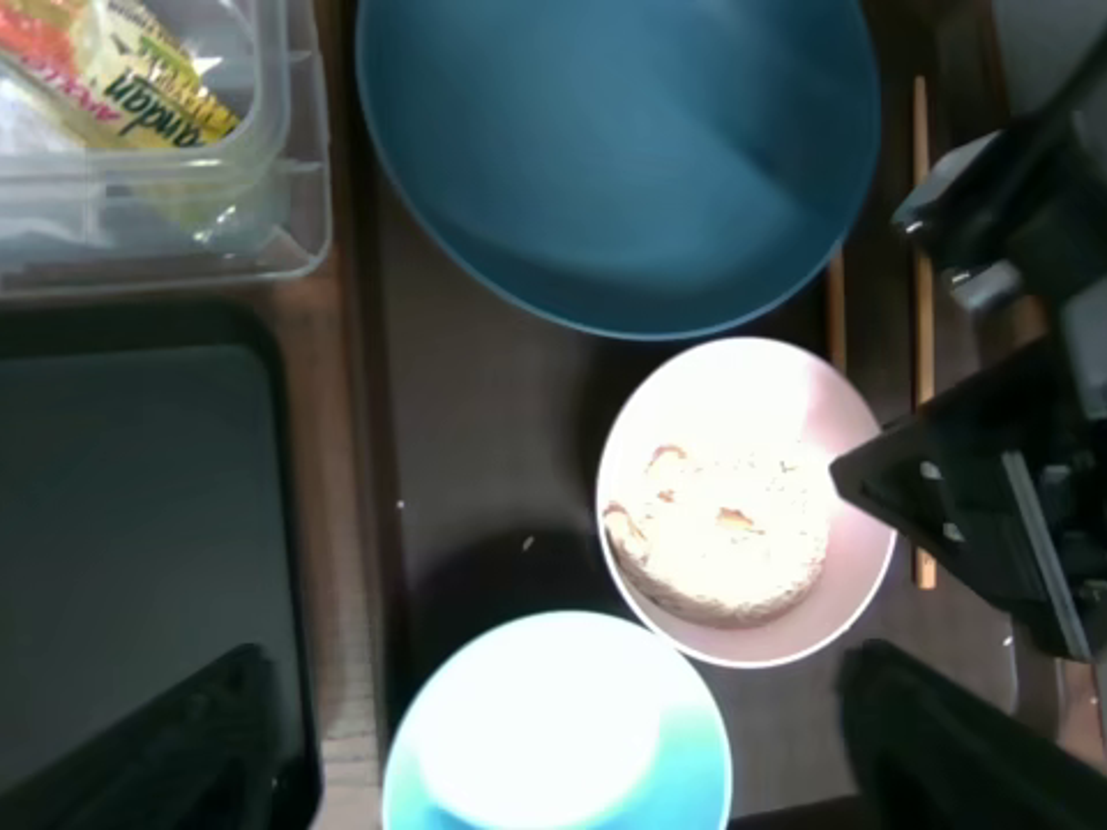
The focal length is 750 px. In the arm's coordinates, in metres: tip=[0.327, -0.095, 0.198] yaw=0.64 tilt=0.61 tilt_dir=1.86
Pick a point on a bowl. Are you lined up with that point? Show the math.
Bowl: pixel (561, 734)
Where the gripper would land if lowered vertically: (430, 558)
Offset right in the image ≈ 0.052 m
Offset up in the image ≈ -0.069 m
Image right, in the arm's axes = (cos(yaw), sin(yaw)) = (cos(0.64), sin(0.64)) = (0.802, 0.597)
Image up, in the arm's axes = (-sin(yaw), cos(yaw)) = (-0.597, 0.802)
Move = offset right × image right + offset up × image up = 0.052 × (0.802, 0.597) + (-0.069) × (-0.597, 0.802) = (0.083, -0.024) m
Target = tip + move = (0.327, -0.095) + (0.083, -0.024) = (0.410, -0.119) m
Length of the move = √(0.083² + (-0.024)²) = 0.086 m
Lined up (within 0.02 m)? 0.086 ≥ 0.02, so no
